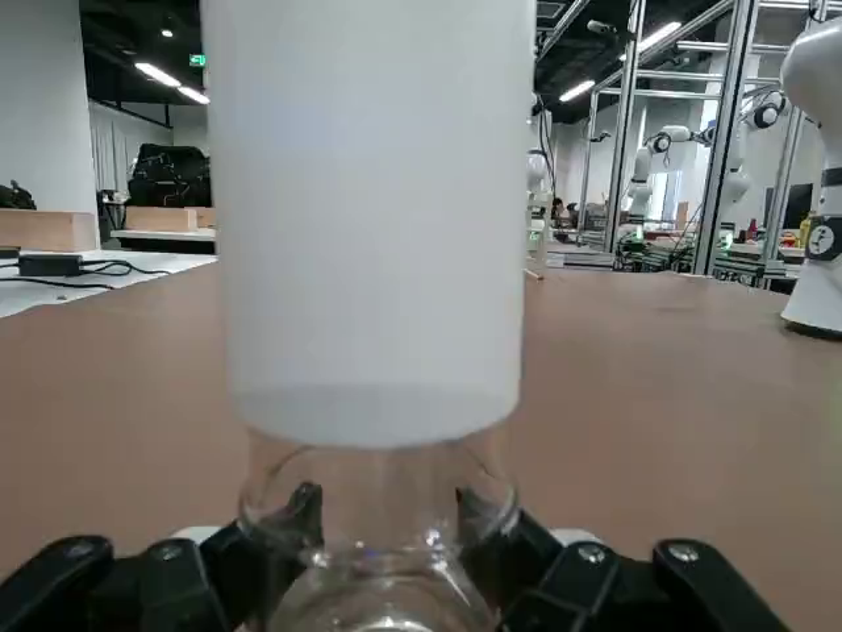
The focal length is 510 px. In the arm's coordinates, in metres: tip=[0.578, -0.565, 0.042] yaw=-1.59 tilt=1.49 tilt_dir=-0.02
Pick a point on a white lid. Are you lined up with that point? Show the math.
White lid: pixel (369, 211)
Going straight down, the gripper lands at: (392, 627)
Gap right in the picture ≈ -0.004 m
Gap up in the picture ≈ -0.050 m (measured in the arm's xy plane; from this camera angle, the point appears above the landing spot)
Picture right, in the arm's axes = (cos(yaw), sin(yaw)) = (cos(-1.59), sin(-1.59)) = (-0.019, -1.000)
Picture up, in the arm's axes = (-sin(yaw), cos(yaw)) = (1.000, -0.019)
Move = gap right × picture right + gap up × picture up = -0.004 × (-0.019, -1.000) + (-0.050) × (1.000, -0.019) = (-0.050, 0.005) m
Target = tip + move = (0.578, -0.565) + (-0.050, 0.005) = (0.528, -0.560) m
Distance to move = √((-0.050)² + 0.005²) = 0.050 m
Lined up (within 0.02 m)? 0.050 ≥ 0.02, so no
